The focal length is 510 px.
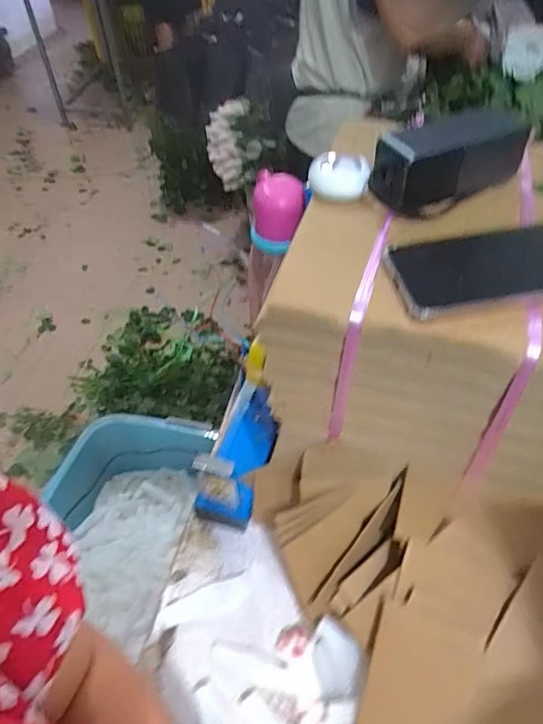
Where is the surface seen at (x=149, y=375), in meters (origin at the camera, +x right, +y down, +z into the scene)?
(-0.419, 0.047, 1.731)

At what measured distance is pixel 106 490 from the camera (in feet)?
4.209

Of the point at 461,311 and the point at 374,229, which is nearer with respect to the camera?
the point at 461,311

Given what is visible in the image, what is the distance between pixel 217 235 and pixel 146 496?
186.5cm

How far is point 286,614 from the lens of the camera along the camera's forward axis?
1.687 feet

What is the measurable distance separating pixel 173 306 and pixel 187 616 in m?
1.974

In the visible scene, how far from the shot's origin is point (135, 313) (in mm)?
2237

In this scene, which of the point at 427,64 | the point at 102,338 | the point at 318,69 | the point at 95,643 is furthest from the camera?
the point at 102,338

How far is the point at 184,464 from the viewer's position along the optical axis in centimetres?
134.2

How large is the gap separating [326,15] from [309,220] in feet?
2.992

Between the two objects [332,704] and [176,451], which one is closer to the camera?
[332,704]

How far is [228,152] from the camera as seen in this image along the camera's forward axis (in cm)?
226.0

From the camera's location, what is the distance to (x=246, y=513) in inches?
22.59

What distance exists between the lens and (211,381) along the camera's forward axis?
1.729 metres

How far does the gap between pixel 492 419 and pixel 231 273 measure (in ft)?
7.365

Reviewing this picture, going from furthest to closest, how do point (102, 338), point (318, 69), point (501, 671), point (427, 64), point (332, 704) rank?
point (102, 338) > point (318, 69) > point (427, 64) > point (332, 704) > point (501, 671)

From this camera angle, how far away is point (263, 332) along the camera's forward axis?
419 millimetres

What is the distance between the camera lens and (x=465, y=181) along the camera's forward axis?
45.4 centimetres

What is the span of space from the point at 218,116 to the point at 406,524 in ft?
8.259

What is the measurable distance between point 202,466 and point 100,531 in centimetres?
84.9

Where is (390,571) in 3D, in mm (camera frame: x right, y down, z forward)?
(102, 179, 434)

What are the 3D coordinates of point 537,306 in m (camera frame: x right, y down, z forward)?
(0.193, -0.040, 0.368)

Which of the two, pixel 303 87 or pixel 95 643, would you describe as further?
pixel 303 87
